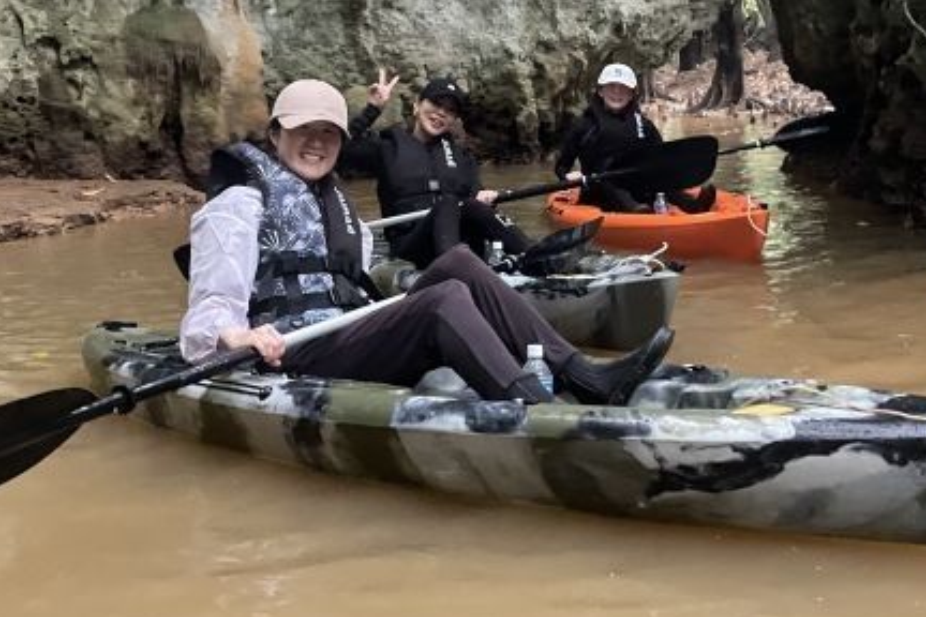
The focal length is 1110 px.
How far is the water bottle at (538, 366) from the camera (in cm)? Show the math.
Endpoints: (529, 344), (547, 393)
True size ≈ 16.8 cm
Size in the image = sqrt((547 - 529)^2 + (393 - 344)^2) = 52 px
Distance = focal length * true size / size in the image = 1110 * 16.8 / 52 = 358.6 cm
